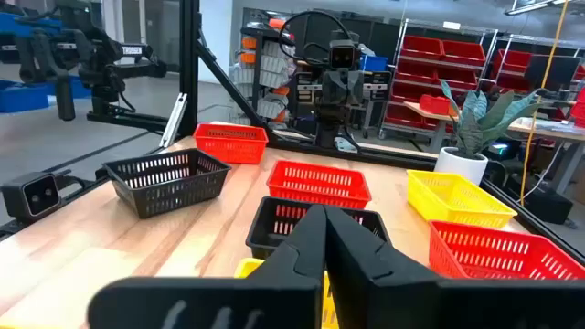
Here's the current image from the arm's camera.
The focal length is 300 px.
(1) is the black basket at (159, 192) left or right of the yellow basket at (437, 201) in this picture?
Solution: Left.
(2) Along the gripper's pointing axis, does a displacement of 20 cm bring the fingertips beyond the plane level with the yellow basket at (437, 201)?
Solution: No.
